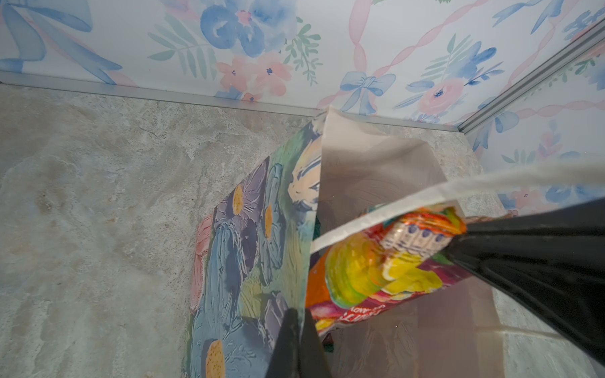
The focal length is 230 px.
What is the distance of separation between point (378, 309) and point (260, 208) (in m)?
0.08

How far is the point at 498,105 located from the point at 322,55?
65.1 centimetres

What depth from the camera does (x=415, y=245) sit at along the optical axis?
0.10m

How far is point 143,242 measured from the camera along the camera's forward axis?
29.5 centimetres

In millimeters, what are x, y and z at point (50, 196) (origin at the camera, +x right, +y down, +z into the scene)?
(-314, 8, 277)

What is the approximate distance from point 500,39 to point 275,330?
2.416ft

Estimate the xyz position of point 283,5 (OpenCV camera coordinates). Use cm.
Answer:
(-3.0, -26.5, 35.2)

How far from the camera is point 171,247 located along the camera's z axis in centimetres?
30.5

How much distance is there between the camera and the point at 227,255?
177 millimetres

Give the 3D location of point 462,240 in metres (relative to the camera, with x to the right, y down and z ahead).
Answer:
(0.070, 0.021, 0.099)

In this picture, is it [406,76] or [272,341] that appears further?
[406,76]

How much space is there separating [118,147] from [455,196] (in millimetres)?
415

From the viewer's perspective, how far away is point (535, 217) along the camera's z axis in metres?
0.09

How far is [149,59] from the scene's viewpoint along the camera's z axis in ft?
1.21

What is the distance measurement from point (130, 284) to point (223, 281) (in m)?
0.18

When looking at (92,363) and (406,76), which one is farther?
(406,76)

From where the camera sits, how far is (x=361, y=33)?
42.5 centimetres

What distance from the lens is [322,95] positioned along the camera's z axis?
529mm

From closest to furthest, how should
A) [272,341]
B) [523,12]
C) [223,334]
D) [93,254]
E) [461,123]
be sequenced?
1. [272,341]
2. [223,334]
3. [93,254]
4. [523,12]
5. [461,123]

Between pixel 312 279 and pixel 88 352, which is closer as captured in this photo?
pixel 312 279

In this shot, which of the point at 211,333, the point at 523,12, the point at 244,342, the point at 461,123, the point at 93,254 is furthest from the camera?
the point at 461,123

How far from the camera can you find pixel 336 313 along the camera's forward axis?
11.5cm

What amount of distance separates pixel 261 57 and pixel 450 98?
1.886ft
